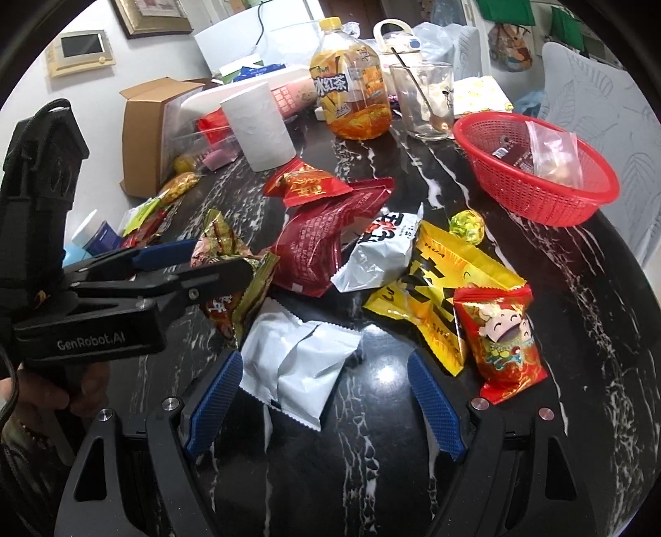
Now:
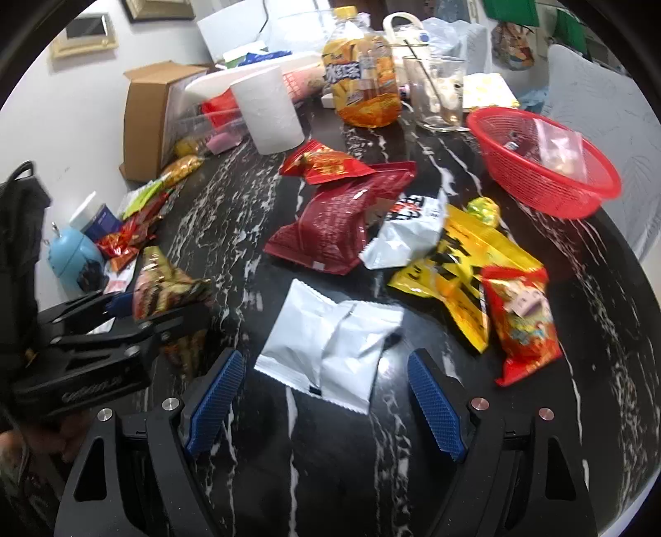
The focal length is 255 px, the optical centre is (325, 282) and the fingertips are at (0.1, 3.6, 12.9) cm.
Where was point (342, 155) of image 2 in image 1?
[321, 174]
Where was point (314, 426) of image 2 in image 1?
[287, 442]
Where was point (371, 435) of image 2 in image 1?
[341, 454]
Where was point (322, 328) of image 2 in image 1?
[282, 347]
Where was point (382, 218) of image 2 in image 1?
[357, 239]
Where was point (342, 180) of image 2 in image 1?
[319, 201]
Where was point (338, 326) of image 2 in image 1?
[296, 346]
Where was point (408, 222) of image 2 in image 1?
[378, 244]
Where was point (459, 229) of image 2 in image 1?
[436, 247]
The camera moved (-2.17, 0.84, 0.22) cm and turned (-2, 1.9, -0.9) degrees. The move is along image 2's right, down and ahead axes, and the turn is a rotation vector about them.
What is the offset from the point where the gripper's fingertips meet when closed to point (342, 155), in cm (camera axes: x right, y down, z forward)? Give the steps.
In image 1: (321, 174)
Lens distortion: small
Corrected for the turn = (321, 174) rotated by (2, -1.9, 0.9) degrees = (314, 163)
Parallax in x = 314 - 342 = -28 px
Pixels from centre = 314 - 325 = -11 px
Depth = (focal length * move right - pixels from centre * move ahead) / parallax = (255 * (-2.17) - (-11) * 0.22) / (-28) = (-553.35 - (-2.42)) / (-28) = -550.93 / (-28) = 19.7 cm
Right of the camera: about 1.4 cm
Down from the camera: about -10.8 cm
Offset = (right, down, depth) - fingertips = (1.4, -10.8, 19.7) - (0.1, 3.6, 12.9) = (1.3, -14.4, 6.8) cm
If I closed now, would that point be between the fingertips? no
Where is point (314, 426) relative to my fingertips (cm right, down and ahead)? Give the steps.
In image 1: (287, 442)
Lens distortion: too large to triangulate
Estimated depth: about 12.8 cm
Right of the camera: about -0.6 cm
Down from the camera: about 8.2 cm
Offset = (right, down, depth) - fingertips = (-0.6, 8.2, 12.8) - (0.1, 3.6, 12.9) = (-0.7, 4.6, -0.1) cm
If I closed now, would that point be between the fingertips? no
